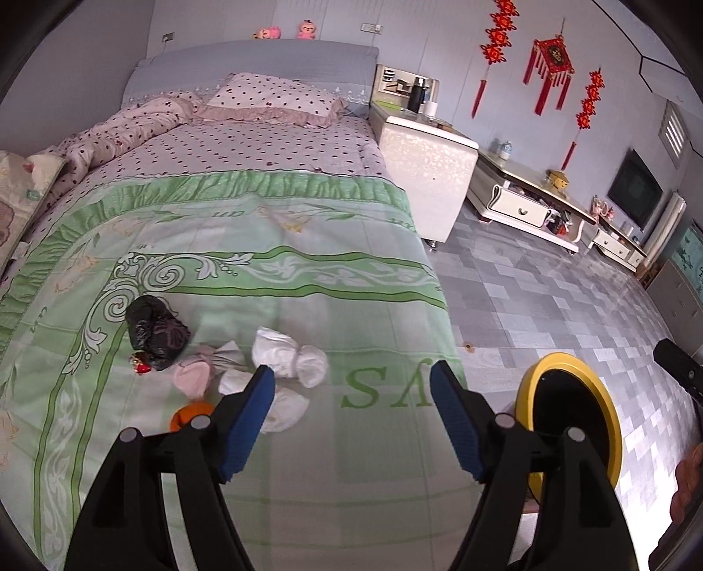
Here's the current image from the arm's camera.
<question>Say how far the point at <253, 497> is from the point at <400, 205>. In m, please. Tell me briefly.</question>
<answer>The distance separating the point at <253, 497> and the point at <400, 205> is roughly 0.622 meters.</answer>
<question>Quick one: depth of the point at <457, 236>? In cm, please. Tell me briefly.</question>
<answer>Relative to the camera, the point at <457, 236> sits at a depth of 155.6 centimeters.</answer>
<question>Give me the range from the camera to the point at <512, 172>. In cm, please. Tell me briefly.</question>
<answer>Seen from the camera, the point at <512, 172> lies at a depth of 155.4 centimeters.</answer>
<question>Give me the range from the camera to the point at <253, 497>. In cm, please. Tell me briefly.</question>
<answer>The z-distance from the camera to the point at <253, 497> is 18.3 centimeters.</answer>
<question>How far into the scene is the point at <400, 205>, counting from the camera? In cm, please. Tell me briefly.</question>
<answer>The point at <400, 205> appears at a camera distance of 61.1 centimeters.</answer>
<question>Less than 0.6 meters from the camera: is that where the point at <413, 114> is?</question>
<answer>No</answer>
